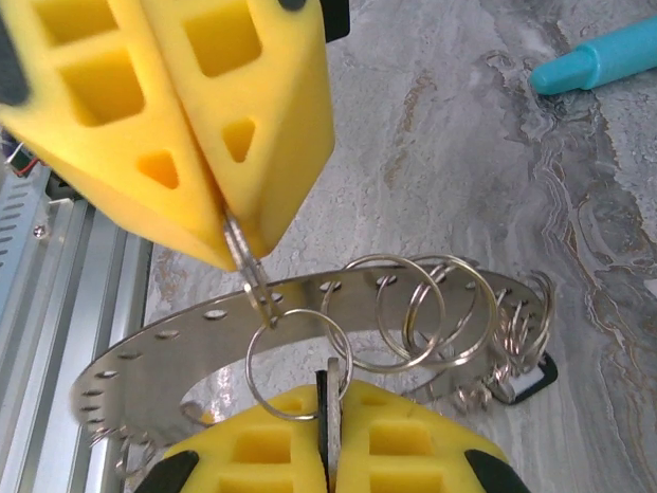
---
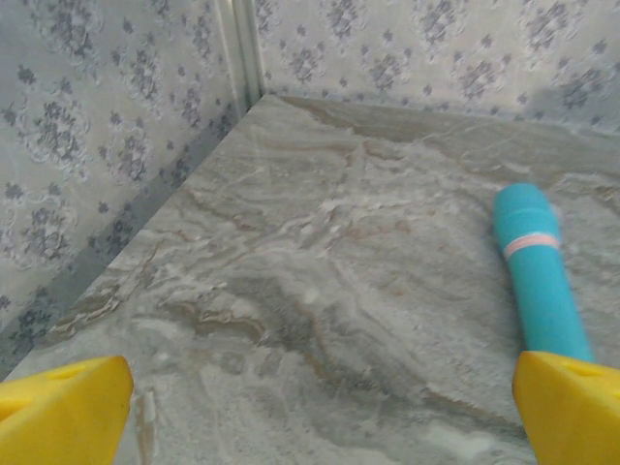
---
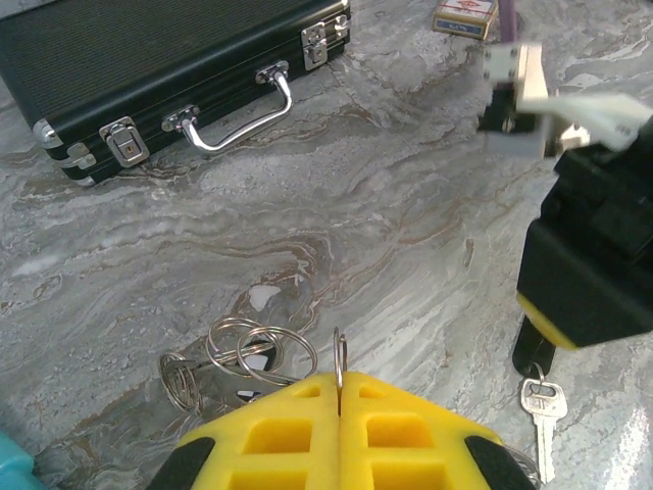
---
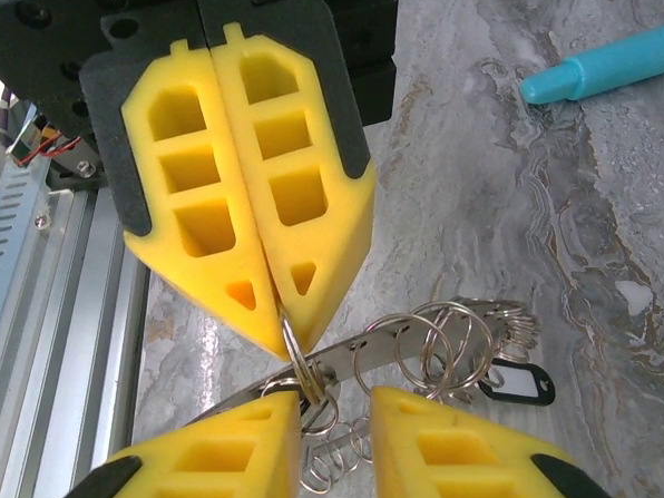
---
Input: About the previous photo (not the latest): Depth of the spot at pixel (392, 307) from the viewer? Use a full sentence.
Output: The distance between the lens and the spot at pixel (392, 307) is 265 mm.
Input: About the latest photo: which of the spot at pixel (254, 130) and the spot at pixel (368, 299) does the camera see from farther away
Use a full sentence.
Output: Between the spot at pixel (368, 299) and the spot at pixel (254, 130), the one that lies farther from the camera is the spot at pixel (368, 299).
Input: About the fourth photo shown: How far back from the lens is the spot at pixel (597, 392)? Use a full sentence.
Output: The depth at the spot at pixel (597, 392) is 223 mm.
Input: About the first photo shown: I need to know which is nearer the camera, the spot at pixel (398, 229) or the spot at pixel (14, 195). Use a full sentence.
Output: Between the spot at pixel (398, 229) and the spot at pixel (14, 195), the one closer to the camera is the spot at pixel (398, 229).
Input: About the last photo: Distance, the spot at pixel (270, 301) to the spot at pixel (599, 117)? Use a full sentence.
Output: The segment joining the spot at pixel (270, 301) and the spot at pixel (599, 117) has a length of 332 mm.
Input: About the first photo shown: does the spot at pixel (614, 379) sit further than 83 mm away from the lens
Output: yep
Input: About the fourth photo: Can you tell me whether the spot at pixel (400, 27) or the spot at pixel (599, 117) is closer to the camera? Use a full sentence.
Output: Comparing the spot at pixel (400, 27) and the spot at pixel (599, 117), the smaller distance from the camera belongs to the spot at pixel (599, 117).
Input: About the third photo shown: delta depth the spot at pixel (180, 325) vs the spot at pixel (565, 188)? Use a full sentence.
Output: Behind the spot at pixel (565, 188), at a greater camera distance, sits the spot at pixel (180, 325), by 107 mm.
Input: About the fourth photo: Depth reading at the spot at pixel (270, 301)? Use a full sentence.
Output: The distance from the camera to the spot at pixel (270, 301) comes out to 84 mm.
